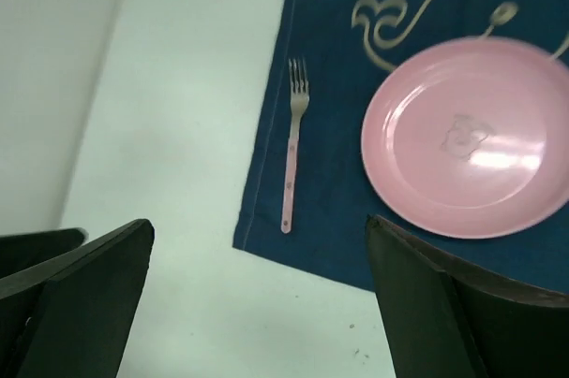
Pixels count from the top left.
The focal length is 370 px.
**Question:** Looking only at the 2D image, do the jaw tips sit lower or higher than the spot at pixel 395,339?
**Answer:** higher

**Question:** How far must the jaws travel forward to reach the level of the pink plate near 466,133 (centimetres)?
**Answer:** 18.9 cm

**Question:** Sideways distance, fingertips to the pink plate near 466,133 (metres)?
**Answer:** right: 0.202 m

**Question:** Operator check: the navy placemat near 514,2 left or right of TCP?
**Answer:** right

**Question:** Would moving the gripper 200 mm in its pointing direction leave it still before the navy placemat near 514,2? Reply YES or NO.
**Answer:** YES

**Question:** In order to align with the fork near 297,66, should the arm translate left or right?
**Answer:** right

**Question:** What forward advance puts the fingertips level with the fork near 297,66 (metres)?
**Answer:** 0.325 m

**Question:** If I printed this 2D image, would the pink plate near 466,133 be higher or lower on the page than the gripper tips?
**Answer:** higher

